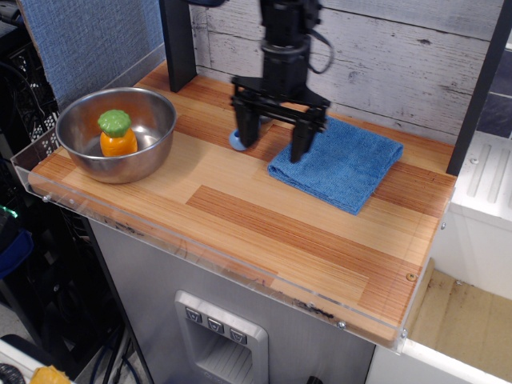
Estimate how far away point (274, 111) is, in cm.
46.4
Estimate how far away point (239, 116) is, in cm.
47.6
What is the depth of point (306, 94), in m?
0.449
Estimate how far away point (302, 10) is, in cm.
40.3
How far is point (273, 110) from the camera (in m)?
0.464
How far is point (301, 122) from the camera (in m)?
0.444
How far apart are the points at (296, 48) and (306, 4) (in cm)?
4.0
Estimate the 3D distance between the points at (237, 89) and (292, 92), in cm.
6.0
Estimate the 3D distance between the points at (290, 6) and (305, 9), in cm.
1.6
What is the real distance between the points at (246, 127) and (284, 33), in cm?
10.5
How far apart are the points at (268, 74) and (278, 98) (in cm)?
2.3
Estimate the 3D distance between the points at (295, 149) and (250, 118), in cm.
5.5
